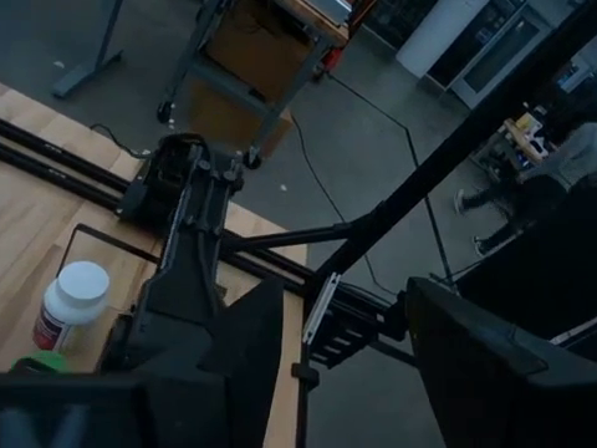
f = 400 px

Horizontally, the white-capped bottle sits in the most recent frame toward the left.
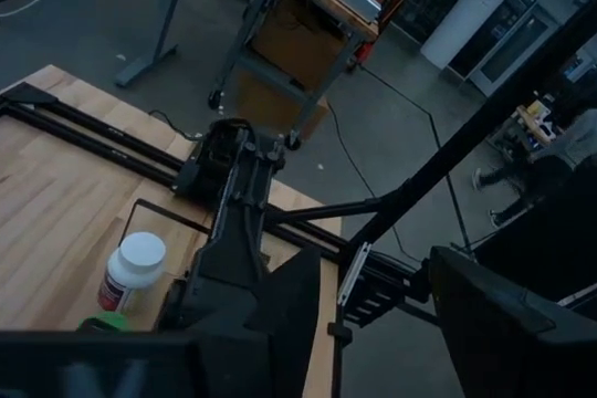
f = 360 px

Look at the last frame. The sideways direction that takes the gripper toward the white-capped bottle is left.
